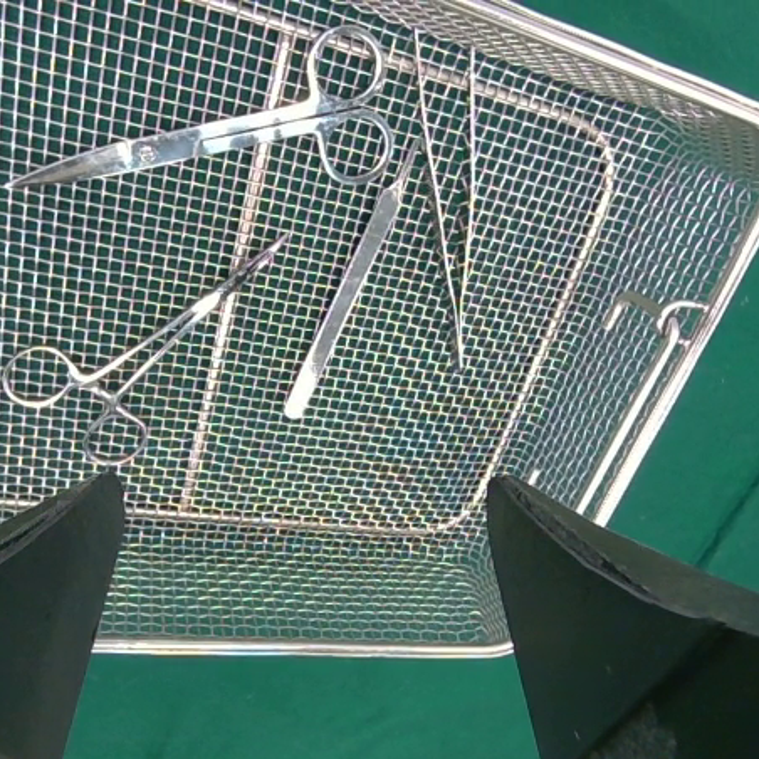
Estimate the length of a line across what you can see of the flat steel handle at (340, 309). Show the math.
Actual span ~ 12.2 cm
Edges: (291, 419), (412, 151)
Span in the image = sqrt((412 - 291)**2 + (419 - 151)**2) = 294 px
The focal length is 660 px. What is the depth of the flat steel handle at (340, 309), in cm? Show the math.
Depth = focal length * actual span / span in the image = 660 * 12.2 / 294 = 27.4 cm
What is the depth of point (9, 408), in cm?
26.6
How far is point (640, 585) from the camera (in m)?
0.084
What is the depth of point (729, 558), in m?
0.430
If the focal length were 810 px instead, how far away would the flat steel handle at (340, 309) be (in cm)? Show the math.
Depth = focal length * actual span / span in the image = 810 * 12.2 / 294 = 33.6 cm
